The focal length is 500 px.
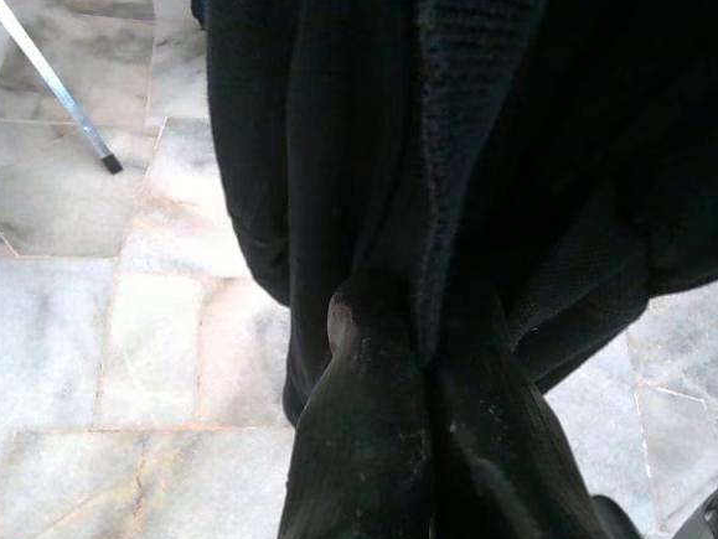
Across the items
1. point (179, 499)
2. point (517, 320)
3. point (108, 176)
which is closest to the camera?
point (517, 320)

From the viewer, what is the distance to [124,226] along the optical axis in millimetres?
853

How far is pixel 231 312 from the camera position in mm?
784

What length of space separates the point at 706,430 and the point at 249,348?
702mm

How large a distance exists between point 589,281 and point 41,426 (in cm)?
79.4

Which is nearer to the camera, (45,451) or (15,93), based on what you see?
(45,451)

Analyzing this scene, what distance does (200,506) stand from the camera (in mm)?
649

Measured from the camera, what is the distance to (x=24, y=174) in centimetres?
89.4

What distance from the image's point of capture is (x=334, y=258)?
0.123 meters

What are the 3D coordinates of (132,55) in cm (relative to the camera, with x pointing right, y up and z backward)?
(-47.0, 44.4, -104.1)

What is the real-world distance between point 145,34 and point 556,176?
3.906 feet

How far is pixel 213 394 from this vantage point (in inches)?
28.38

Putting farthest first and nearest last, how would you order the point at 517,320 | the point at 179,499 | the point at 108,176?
1. the point at 108,176
2. the point at 179,499
3. the point at 517,320

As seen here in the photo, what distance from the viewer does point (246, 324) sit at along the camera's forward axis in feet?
2.545

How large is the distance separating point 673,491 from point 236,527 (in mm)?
609

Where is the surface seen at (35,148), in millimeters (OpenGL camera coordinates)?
(-592, 222, -921)

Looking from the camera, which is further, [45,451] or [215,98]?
[45,451]

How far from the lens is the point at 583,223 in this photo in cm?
9.8

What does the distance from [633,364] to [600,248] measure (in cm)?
79.6

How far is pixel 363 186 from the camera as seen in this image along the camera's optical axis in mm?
106

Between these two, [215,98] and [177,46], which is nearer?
[215,98]

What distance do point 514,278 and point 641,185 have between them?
0.099 feet

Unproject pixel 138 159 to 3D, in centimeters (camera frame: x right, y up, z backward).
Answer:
(-40.4, 20.2, -91.9)
